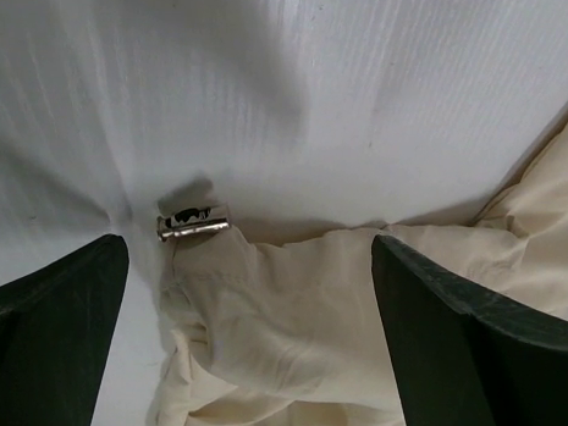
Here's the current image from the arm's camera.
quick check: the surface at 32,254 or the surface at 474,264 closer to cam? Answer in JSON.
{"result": "surface at 32,254"}
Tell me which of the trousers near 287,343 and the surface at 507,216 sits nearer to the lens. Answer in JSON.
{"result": "trousers near 287,343"}
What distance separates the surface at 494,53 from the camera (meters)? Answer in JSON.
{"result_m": 0.161}
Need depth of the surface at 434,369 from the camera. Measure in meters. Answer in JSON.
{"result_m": 0.097}
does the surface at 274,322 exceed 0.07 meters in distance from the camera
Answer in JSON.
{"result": true}
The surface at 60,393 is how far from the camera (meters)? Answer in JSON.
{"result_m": 0.102}
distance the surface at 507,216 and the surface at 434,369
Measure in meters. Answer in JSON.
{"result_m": 0.184}
